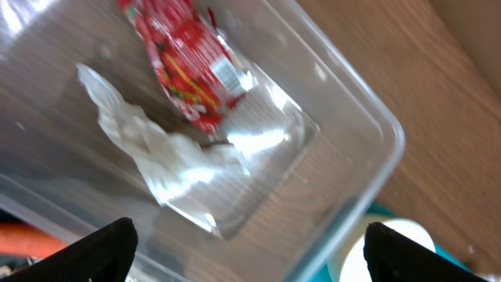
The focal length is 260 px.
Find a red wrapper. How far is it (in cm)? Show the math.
Position in the image: (196, 70)
Edges: (155, 72), (218, 39)
Size in the image = sqrt((218 - 155)^2 + (72 - 39)^2) = 71 px
Physical size: about 5.6 cm
Depth = focal length * physical size / size in the image = 260 * 5.6 / 71 = 20.5 cm
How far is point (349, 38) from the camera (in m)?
0.271
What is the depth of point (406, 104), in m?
0.302
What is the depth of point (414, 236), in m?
0.264
